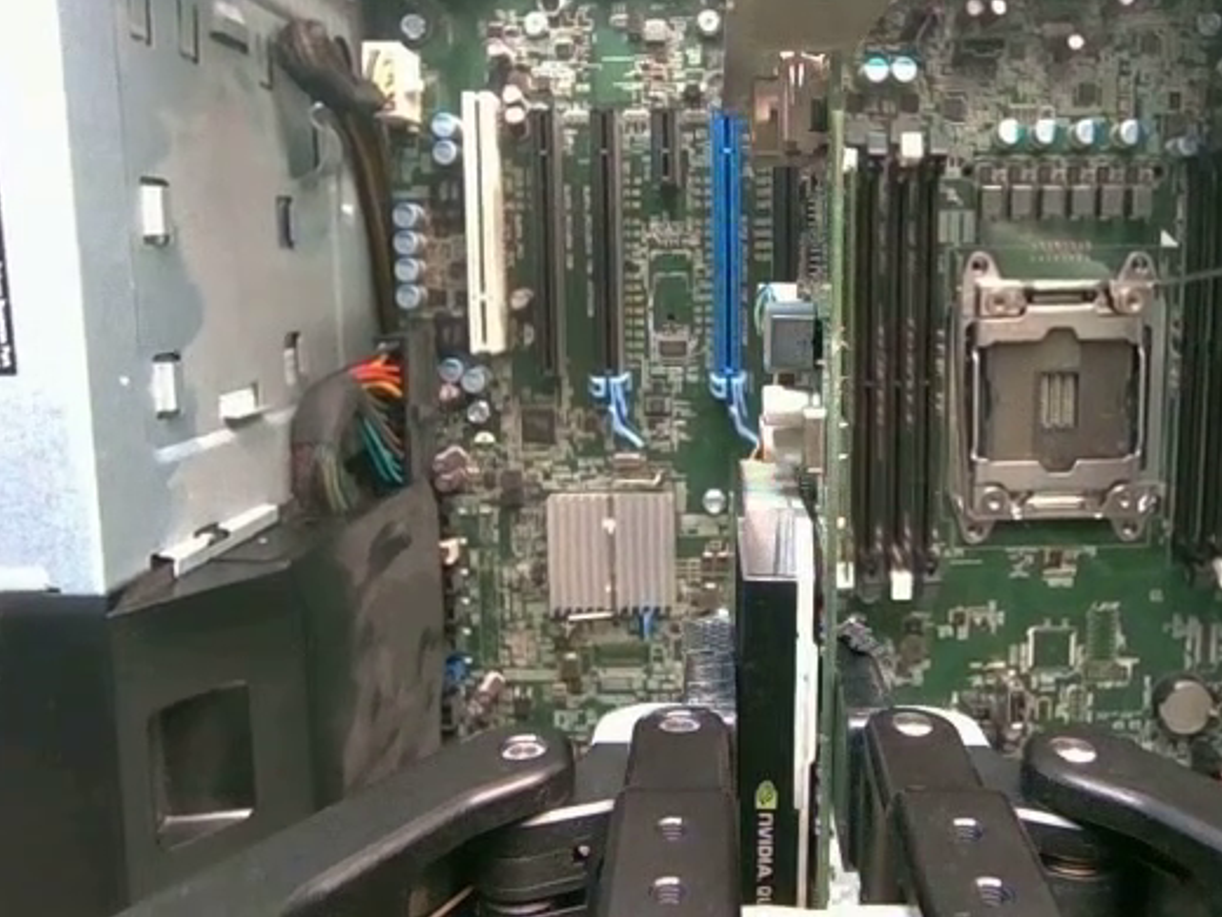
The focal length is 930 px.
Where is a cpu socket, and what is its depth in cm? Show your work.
Location: (1058, 360)
Edges: (1058, 280), (1058, 518)
Apparent size = 518 - 280 = 238 px
True size ≈ 8.3 cm
Depth = focal length × true size / apparent size = 930 × 8.3 / 238 = 32.4 cm
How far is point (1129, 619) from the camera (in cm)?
33.5
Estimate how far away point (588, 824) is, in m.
0.094
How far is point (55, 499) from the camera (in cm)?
17.9
